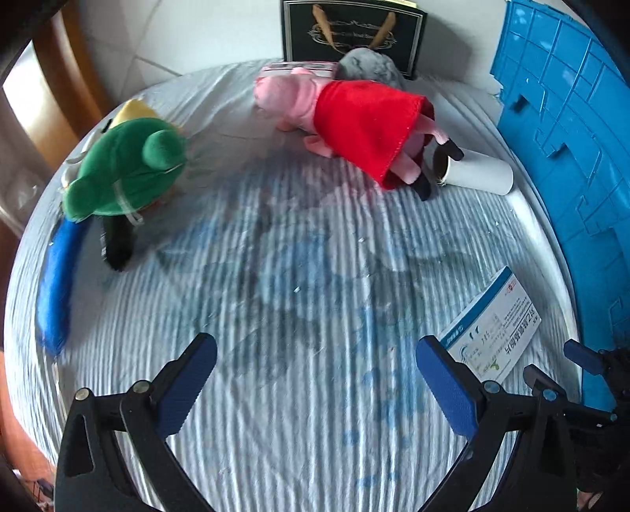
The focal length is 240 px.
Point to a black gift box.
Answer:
(354, 35)

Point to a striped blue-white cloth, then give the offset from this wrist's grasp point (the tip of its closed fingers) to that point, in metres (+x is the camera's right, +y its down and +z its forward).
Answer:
[275, 315], offset (-0.025, -0.003, 0.021)

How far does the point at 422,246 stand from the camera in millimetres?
173

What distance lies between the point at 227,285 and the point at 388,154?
166 mm

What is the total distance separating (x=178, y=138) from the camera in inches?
6.12

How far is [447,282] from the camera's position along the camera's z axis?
0.161 metres

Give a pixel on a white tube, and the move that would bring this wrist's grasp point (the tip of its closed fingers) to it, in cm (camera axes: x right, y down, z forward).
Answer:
[477,175], offset (16.9, -12.9, 6.8)

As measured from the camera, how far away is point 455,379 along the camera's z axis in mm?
70

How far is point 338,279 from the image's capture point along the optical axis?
16.2cm

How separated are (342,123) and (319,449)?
257 mm

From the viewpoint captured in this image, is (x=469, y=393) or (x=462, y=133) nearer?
(x=469, y=393)

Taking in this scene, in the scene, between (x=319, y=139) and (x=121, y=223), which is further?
(x=319, y=139)

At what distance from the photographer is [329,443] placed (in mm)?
117

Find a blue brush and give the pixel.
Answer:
(56, 284)

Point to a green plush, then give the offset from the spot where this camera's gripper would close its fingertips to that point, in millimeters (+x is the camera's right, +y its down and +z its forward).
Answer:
(126, 173), offset (-159, -113, 18)

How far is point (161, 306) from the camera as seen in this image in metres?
0.153

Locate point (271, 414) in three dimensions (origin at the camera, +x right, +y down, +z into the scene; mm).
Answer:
(-26, 89, 125)

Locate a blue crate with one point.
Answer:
[570,130]

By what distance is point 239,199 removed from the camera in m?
0.192

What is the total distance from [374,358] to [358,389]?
0.022 meters

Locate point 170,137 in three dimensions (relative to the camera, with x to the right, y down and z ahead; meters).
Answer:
(-0.114, -0.101, 0.147)

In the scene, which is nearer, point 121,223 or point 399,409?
point 399,409

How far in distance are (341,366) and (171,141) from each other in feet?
0.671
